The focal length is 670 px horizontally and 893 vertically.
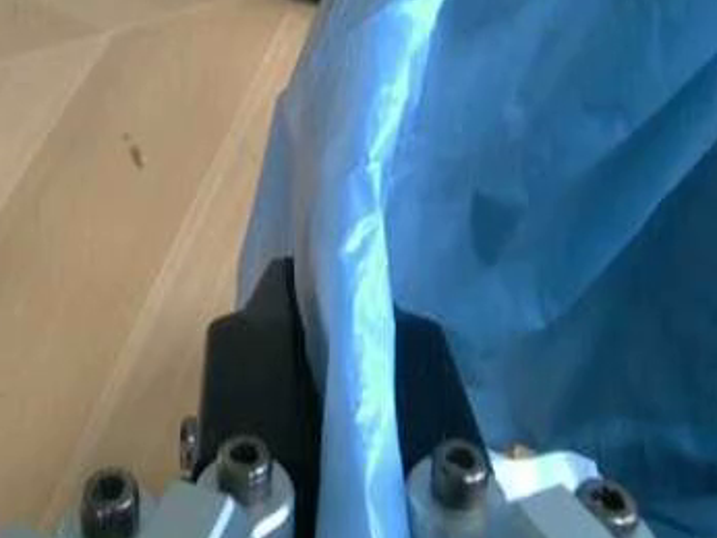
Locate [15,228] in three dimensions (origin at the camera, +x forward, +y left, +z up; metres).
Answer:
(0.499, 0.273, 0.025)

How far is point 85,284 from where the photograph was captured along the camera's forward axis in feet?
1.61

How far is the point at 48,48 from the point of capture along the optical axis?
0.59m

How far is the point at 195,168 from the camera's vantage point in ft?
1.85

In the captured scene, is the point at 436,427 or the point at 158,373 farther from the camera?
the point at 158,373

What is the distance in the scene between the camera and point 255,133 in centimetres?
59.3

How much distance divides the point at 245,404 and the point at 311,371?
1.2cm

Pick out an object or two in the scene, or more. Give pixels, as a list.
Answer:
- blue bag (635, 112)

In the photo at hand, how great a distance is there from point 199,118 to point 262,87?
2.54 inches

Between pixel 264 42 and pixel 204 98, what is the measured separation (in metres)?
0.08

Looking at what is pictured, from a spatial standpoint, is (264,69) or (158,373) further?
(264,69)

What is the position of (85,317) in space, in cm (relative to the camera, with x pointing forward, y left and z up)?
(47.9, 20.5, -2.7)

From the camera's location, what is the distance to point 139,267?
0.51 metres

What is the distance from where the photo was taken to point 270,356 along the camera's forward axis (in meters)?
0.10

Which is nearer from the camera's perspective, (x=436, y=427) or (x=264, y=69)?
(x=436, y=427)

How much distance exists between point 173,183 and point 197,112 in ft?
0.22

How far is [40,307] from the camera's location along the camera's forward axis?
1.556ft

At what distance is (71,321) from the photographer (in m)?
0.47
